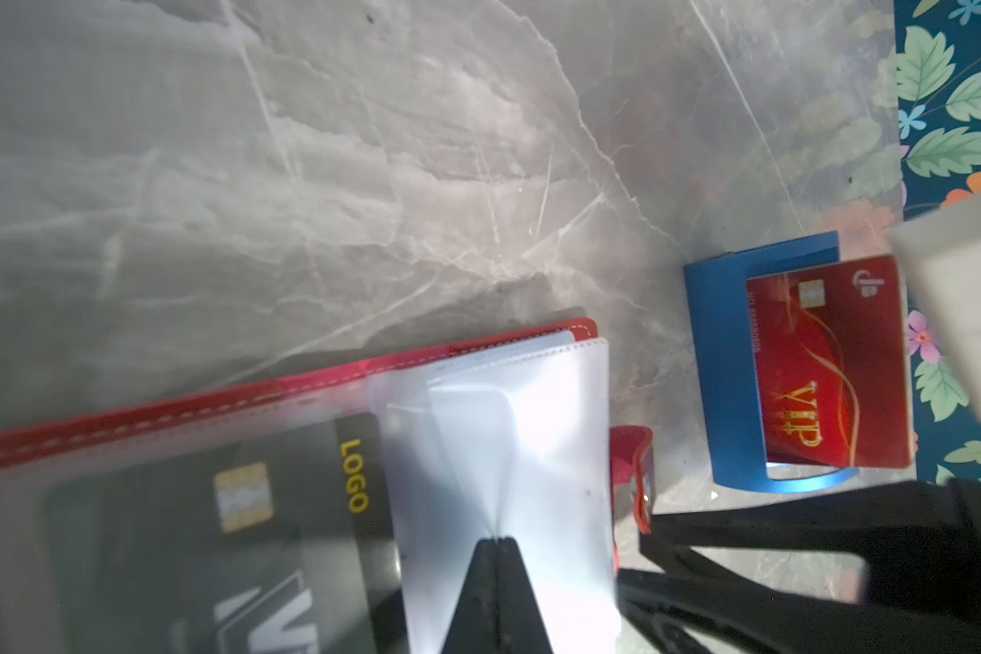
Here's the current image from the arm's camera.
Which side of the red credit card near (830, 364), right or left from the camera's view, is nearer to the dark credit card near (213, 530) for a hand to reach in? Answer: Left
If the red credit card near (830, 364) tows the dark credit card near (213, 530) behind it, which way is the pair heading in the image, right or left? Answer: Right
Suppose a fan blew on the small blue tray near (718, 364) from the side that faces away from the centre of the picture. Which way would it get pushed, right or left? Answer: Left
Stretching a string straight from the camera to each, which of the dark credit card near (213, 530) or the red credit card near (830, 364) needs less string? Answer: The dark credit card
